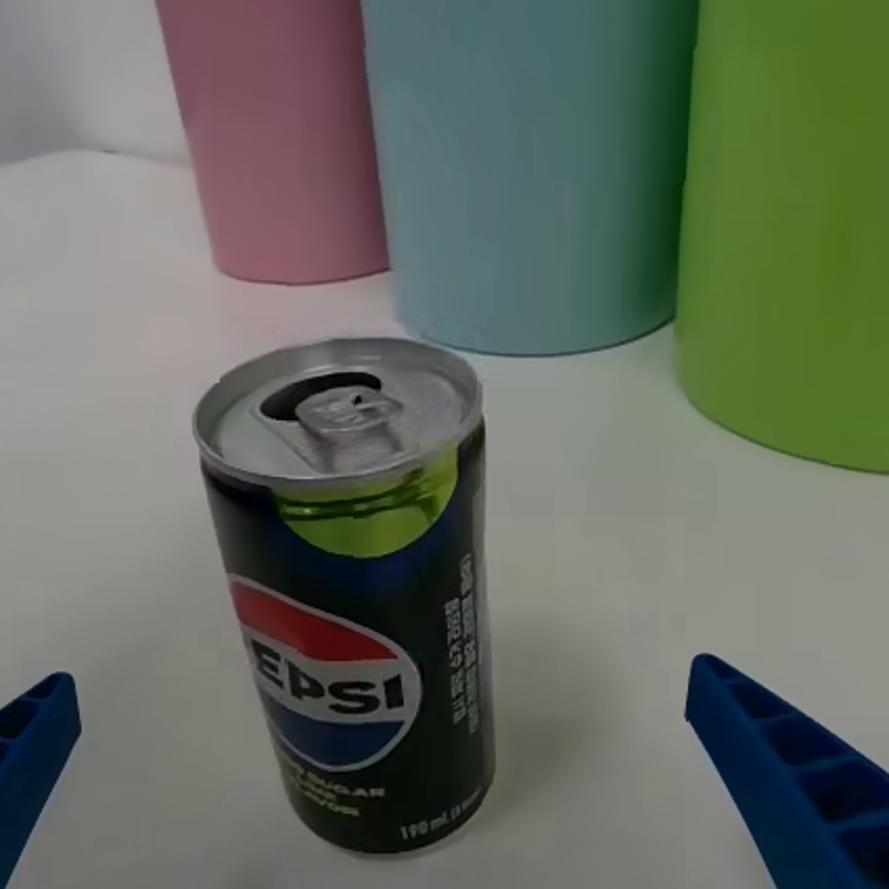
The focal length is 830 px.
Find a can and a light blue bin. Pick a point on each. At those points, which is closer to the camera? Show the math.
Can: pixel (350, 517), depth: about 13.1 cm
Light blue bin: pixel (532, 1), depth: about 30.2 cm
Depths: 13.1 < 30.2
Closer: can
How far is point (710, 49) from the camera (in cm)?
27.4
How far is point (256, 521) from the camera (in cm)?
13.5
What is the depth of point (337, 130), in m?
0.44
